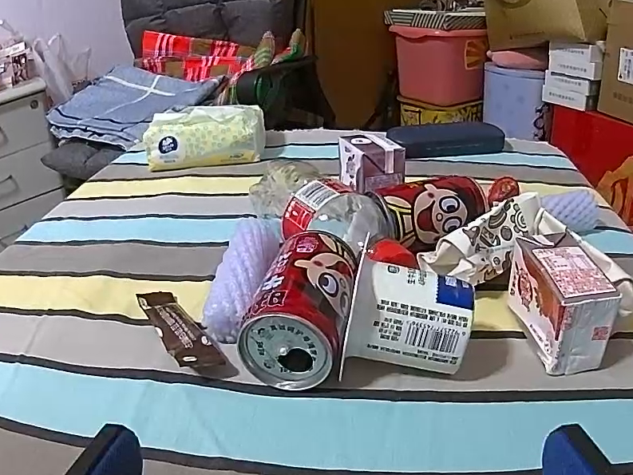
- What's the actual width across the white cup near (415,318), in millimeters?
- 57 millimeters wide.
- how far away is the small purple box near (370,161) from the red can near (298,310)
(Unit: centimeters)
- They're about 17 centimeters apart.
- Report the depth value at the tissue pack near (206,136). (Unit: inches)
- Approximately 20 inches.
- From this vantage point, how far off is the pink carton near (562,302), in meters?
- The camera is 0.22 meters from the pink carton near (562,302).
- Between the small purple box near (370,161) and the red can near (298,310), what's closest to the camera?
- The red can, I think.
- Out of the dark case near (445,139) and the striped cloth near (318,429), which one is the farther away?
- The dark case is deeper.
